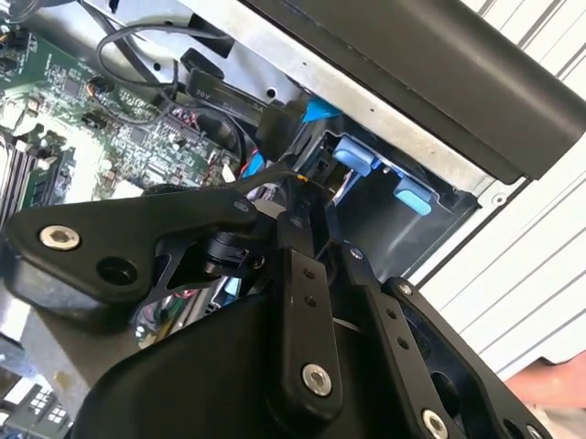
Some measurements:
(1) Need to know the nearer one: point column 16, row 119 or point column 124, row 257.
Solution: point column 124, row 257
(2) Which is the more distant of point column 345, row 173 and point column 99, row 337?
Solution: point column 345, row 173
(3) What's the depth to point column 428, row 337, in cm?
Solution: roughly 10 cm
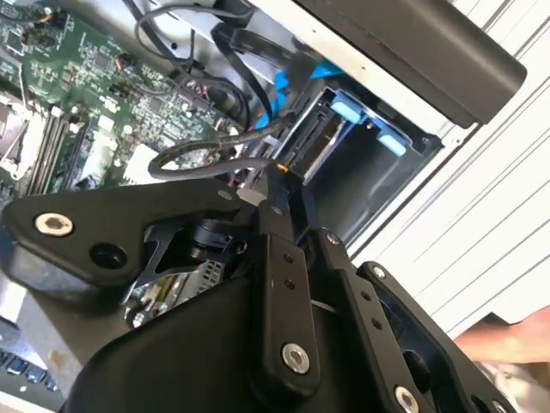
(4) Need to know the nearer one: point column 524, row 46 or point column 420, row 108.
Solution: point column 420, row 108
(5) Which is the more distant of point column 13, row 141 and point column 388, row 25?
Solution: point column 13, row 141
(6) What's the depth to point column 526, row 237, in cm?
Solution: roughly 37 cm
